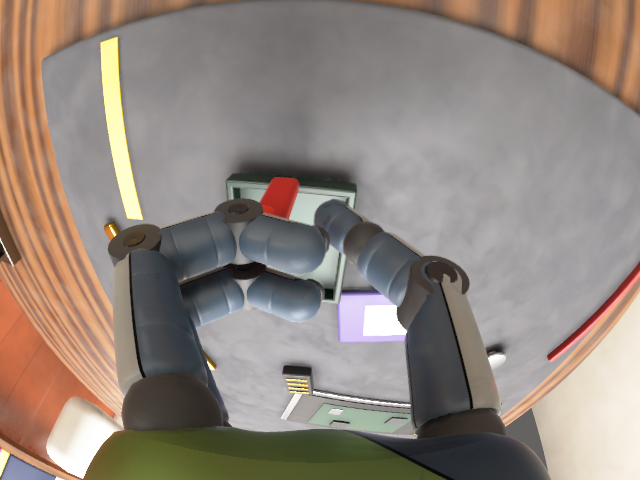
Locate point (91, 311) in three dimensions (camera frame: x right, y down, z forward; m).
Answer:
(-0.382, 0.119, 0.355)

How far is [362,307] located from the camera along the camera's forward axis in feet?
0.814

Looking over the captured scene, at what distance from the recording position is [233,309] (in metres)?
0.095

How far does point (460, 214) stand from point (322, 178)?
10.7 cm

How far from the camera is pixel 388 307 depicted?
24.5cm

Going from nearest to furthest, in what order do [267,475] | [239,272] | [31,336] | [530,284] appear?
[267,475] → [239,272] → [530,284] → [31,336]

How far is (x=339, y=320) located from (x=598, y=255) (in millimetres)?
294

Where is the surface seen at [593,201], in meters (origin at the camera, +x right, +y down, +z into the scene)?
(0.249, -0.035, 0.171)

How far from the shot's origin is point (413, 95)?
6.05 inches

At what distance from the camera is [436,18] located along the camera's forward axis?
124mm

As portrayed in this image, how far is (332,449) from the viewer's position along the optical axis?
0.031 metres

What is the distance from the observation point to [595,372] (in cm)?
134.7

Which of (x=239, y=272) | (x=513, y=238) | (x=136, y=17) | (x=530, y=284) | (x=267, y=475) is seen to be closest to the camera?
(x=267, y=475)

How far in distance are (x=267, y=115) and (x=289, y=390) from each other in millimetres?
330

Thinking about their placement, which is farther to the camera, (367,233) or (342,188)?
(342,188)

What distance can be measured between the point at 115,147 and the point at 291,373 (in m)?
0.305

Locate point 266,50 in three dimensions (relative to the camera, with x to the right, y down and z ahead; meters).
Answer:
(-0.033, -0.116, 0.145)

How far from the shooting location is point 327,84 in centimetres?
15.5

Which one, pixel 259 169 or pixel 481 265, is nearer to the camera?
pixel 259 169

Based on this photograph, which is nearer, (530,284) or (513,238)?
(513,238)

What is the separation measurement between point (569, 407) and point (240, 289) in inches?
119.58

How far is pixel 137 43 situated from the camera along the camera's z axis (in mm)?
139

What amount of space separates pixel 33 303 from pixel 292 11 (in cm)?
75.6
